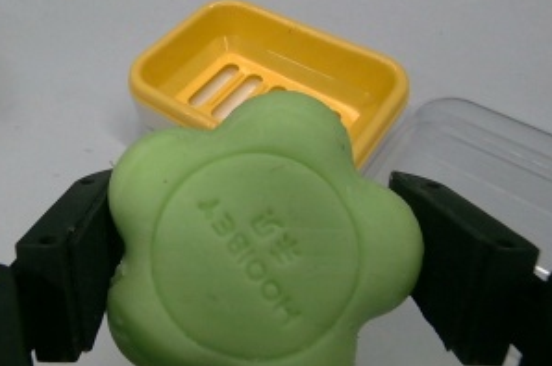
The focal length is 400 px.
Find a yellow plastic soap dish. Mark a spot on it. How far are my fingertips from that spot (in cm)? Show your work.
Where the fingertips would meet: at (251, 206), depth: about 11.2 cm
Yellow plastic soap dish: at (238, 52), depth: about 25.3 cm
Forward = object depth - fingertip depth = 25.3 - 11.2 = 14.1 cm
Right of the fingertips: about 0.3 cm
Down from the fingertips: about -8.8 cm
Straight-line distance = sqrt(forward^2 + right^2 + down^2) = sqrt(14.1^2 + 0.3^2 + (-8.8)^2) = 16.6 cm
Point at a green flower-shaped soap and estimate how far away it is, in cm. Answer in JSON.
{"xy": [273, 243], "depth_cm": 6.7}
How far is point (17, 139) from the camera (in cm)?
24.0
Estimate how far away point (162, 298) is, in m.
0.069
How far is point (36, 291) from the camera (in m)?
0.066
